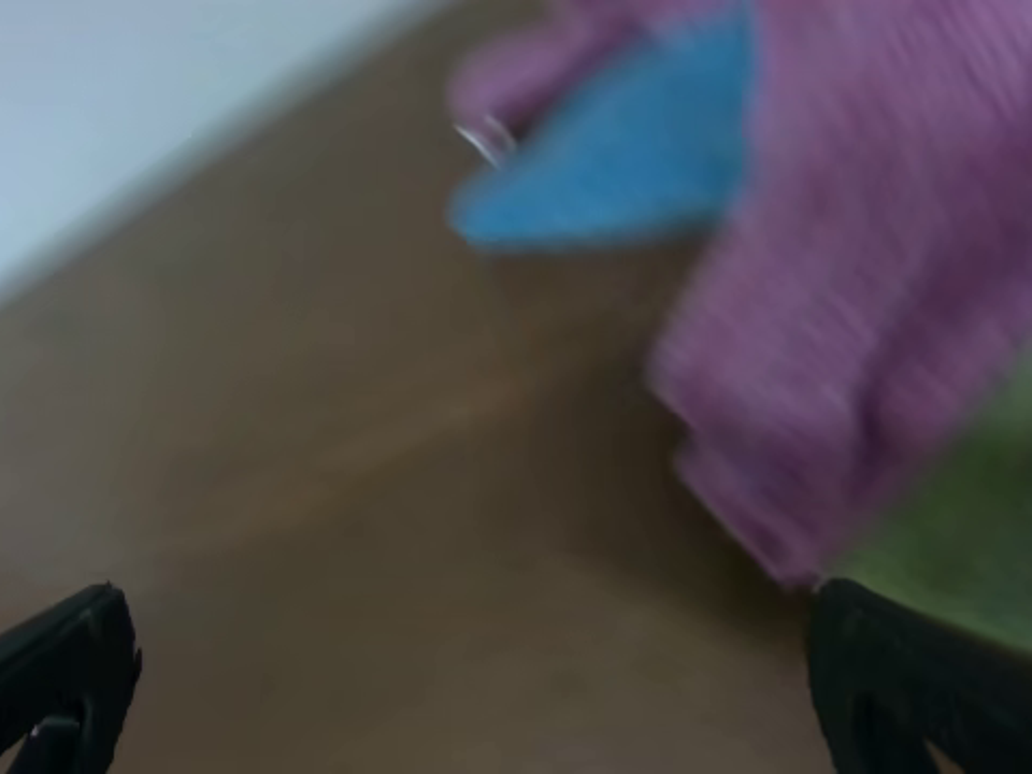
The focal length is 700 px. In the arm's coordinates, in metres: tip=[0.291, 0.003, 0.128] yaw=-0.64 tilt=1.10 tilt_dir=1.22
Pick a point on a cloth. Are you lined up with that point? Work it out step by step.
Cloth: at (626, 170)
Spot straight below the gripper: (698, 751)
Offset right in the picture ≈ 0.015 m (measured in the arm's xy plane; from this camera angle, the point appears left of the landing spot)
Offset up in the picture ≈ 0.213 m
Picture right, in the arm's axes = (cos(yaw), sin(yaw)) = (cos(-0.64), sin(-0.64)) = (0.802, -0.597)
Picture up, in the arm's axes = (-sin(yaw), cos(yaw)) = (0.597, 0.802)
Move = offset right × picture right + offset up × picture up = 0.015 × (0.802, -0.597) + 0.213 × (0.597, 0.802) = (0.139, 0.162) m
New position = tip + move = (0.291, 0.003) + (0.139, 0.162) = (0.430, 0.165) m
Distance to move = √(0.139² + 0.162²) = 0.213 m
Lined up (within 0.02 m)? 0.213 ≥ 0.02, so no
